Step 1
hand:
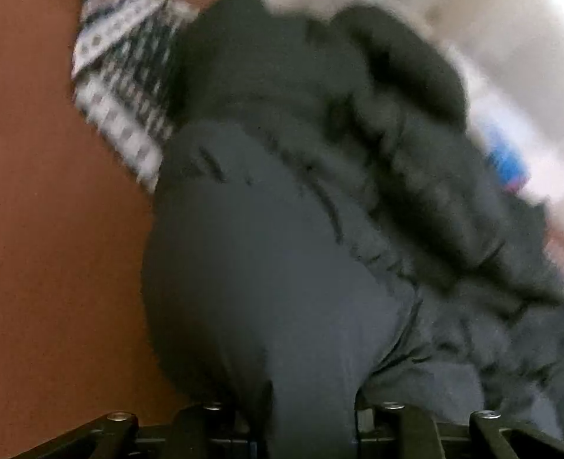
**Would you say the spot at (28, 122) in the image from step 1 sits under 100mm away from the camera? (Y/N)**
N.

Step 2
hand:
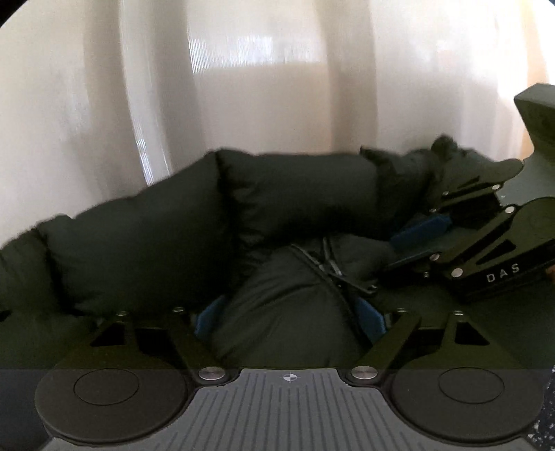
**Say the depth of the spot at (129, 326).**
79mm.

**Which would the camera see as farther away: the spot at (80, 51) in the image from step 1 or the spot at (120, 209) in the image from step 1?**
The spot at (80, 51) in the image from step 1.

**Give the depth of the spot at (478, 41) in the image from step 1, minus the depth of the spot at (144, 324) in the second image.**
499mm.

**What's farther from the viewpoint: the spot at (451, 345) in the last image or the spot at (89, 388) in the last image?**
The spot at (451, 345) in the last image.

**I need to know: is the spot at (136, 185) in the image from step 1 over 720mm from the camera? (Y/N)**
N.

